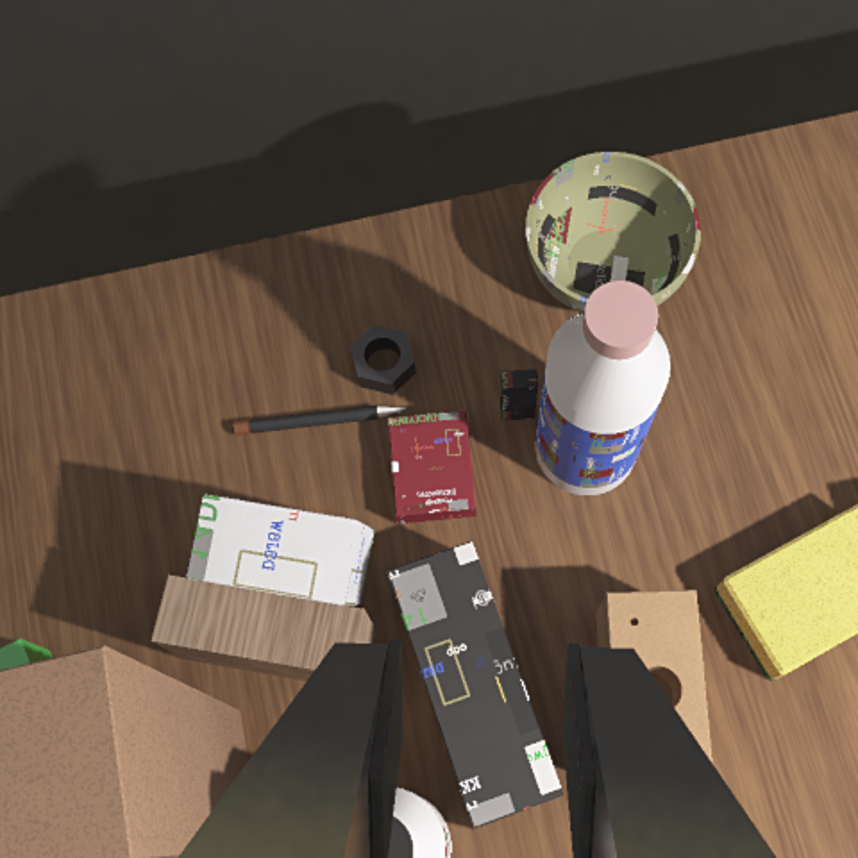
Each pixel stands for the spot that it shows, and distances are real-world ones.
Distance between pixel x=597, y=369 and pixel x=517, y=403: 5.1 in
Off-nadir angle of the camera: 19°
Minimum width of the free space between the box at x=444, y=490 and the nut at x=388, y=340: 0.8 in
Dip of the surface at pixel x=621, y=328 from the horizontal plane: 0°
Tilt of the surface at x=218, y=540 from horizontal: 10°
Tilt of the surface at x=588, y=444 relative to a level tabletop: 90°
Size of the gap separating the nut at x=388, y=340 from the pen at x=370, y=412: 0.3 in
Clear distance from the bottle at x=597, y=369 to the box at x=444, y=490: 1.4 in
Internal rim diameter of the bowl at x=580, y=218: 3.5 in
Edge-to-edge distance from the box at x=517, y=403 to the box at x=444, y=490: 0.8 in
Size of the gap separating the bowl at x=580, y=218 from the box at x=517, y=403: 1.9 in
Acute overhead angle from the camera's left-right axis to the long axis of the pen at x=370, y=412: 6°
